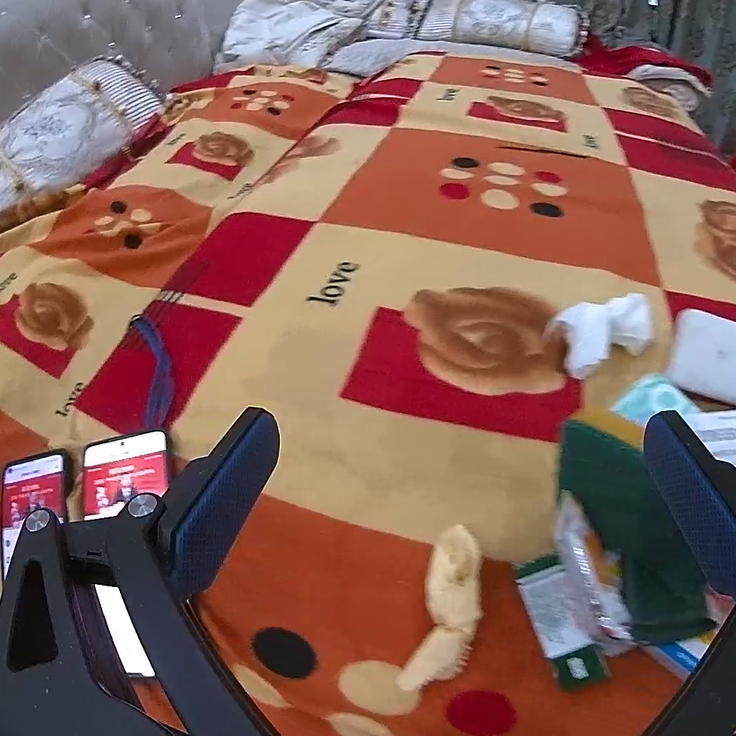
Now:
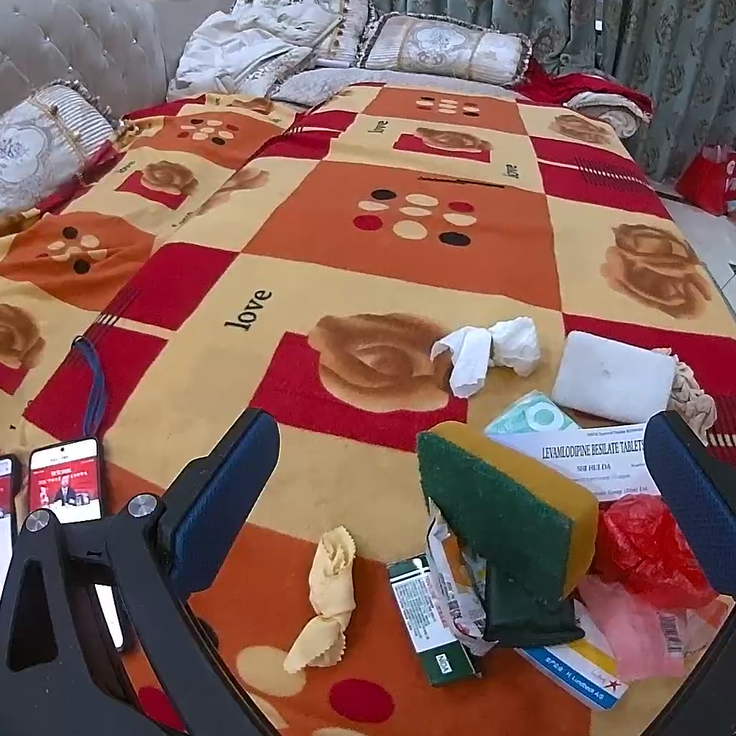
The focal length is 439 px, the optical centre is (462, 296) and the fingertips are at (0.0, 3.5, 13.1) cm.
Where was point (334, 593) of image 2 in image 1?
[458, 599]
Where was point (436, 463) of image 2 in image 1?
[583, 454]
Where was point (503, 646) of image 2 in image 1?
[642, 645]
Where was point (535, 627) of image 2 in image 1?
[670, 622]
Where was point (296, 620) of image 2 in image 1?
[413, 632]
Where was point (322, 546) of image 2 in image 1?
[440, 548]
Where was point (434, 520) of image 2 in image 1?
[572, 515]
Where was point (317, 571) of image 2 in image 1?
[436, 576]
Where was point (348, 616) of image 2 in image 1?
[475, 625]
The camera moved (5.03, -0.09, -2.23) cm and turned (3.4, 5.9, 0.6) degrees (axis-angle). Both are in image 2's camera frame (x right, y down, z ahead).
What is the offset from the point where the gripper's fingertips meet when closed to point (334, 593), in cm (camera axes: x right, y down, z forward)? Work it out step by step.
Match in image 1: (458, 599)
Lens distortion: too large to triangulate
Depth by eye ≈ 18.3 cm
Right of the camera ≈ -6.7 cm
Down from the camera ≈ 15.4 cm
Offset = (right, down, depth) - fingertips = (-6.7, 15.4, 18.3) - (0.0, 3.5, 13.1) = (-6.7, 11.9, 5.2) cm
Is that point where the fingertips would close? no
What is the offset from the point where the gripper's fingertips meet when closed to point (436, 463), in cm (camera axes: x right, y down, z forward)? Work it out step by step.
Match in image 1: (583, 454)
Lens distortion: too large to triangulate
Depth by eye ≈ 21.0 cm
Right of the camera ≈ -1.3 cm
Down from the camera ≈ 8.4 cm
Offset = (right, down, depth) - fingertips = (-1.3, 8.4, 21.0) - (0.0, 3.5, 13.1) = (-1.3, 4.9, 7.9) cm
Is that point where the fingertips would close? no
